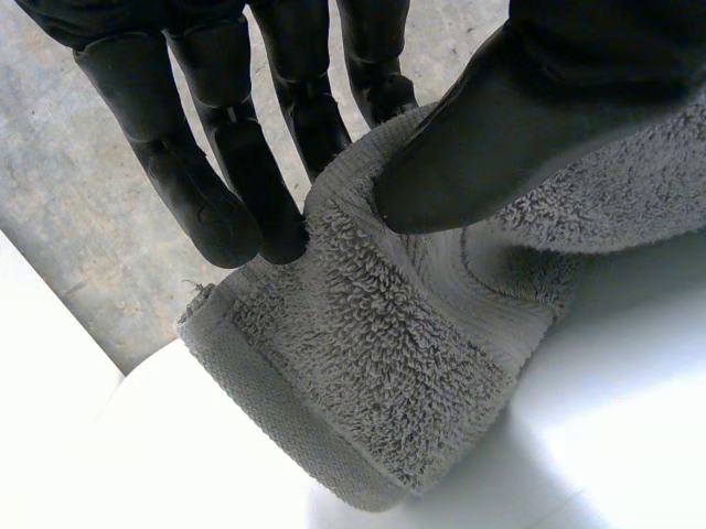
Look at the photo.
How far into the scene is pixel [343, 90], counting from the camera?
61.7 centimetres
Does pixel [27, 255] sit beyond the 100 centimetres mark from the camera?
No
Range to pixel [43, 424]?
45.1 centimetres
Between pixel [20, 343] and pixel [111, 206], which is at greater depth?
Pixel [111, 206]
What is the depth value of pixel [76, 144]?
55.8 centimetres
From the camera, how far is pixel [441, 35]?
63.5 centimetres
